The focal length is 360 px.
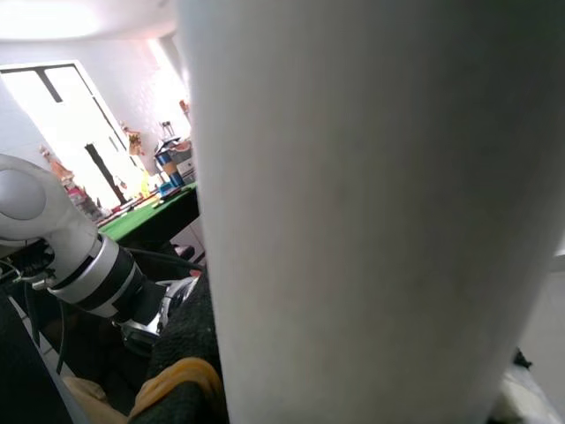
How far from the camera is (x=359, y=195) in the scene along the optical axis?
0.04 m

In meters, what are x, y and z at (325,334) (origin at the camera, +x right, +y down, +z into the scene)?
(0.006, 0.016, 0.047)

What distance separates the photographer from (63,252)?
319 mm

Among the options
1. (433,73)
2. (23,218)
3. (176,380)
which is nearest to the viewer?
(433,73)

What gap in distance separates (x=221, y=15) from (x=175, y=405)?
0.06 meters

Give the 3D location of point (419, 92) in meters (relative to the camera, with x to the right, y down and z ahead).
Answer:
(0.014, -0.012, 0.036)

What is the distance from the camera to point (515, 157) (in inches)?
1.49

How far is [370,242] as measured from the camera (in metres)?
0.04

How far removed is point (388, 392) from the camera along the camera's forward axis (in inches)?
1.94

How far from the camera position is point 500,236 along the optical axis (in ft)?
0.14

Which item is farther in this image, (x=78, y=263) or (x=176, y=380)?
(x=78, y=263)

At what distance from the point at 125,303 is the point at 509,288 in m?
0.37

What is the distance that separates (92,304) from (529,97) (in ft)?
1.24

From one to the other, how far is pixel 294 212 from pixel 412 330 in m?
0.02

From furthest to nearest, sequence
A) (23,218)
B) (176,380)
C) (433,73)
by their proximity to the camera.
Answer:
(23,218)
(176,380)
(433,73)

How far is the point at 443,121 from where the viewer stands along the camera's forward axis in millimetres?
36

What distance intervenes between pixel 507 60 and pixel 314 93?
0.02m

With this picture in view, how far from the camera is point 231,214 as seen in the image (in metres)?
0.05

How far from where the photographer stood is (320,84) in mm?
38

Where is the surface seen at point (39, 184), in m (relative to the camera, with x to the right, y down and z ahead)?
(-0.208, -0.021, 0.305)

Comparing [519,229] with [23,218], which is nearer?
[519,229]
